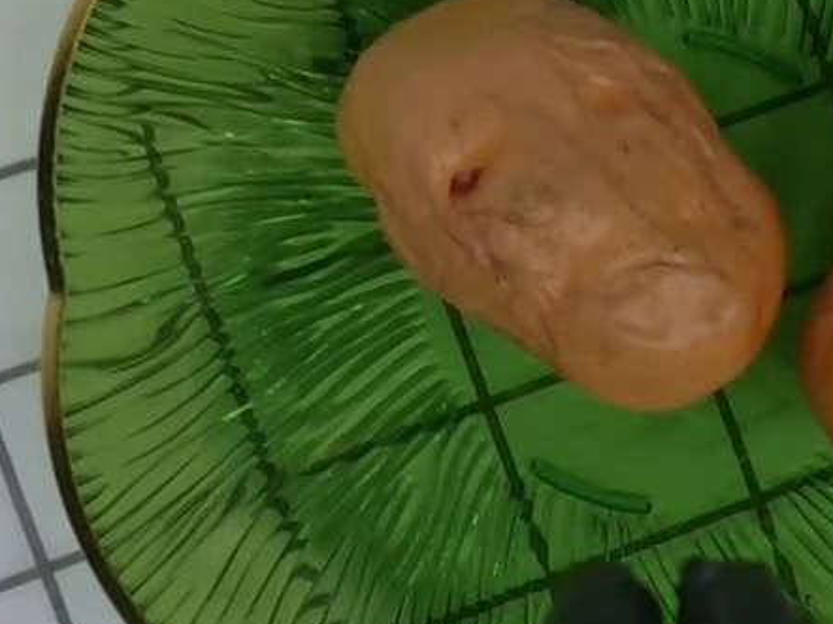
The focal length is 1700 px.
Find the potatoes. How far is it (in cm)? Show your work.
Position in the image: (564, 187)
Edges: (368, 47), (770, 331)
Apparent size = √((770 − 368)² + (331 − 47)²) = 492 px
True size ≈ 9.1 cm
Distance = focal length × true size ÷ apparent size = 1700 × 9.1 ÷ 492 = 31.4 cm
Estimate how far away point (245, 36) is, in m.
0.346
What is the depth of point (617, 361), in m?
0.309
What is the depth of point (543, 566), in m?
0.357
